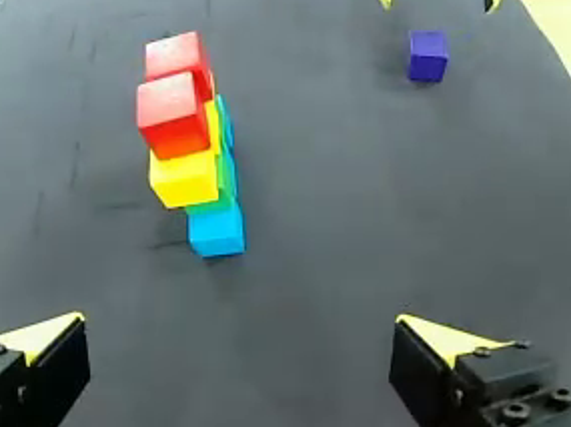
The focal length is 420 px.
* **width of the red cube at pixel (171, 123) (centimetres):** 3.2
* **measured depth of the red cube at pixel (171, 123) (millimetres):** 201
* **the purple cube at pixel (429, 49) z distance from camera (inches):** 12.0
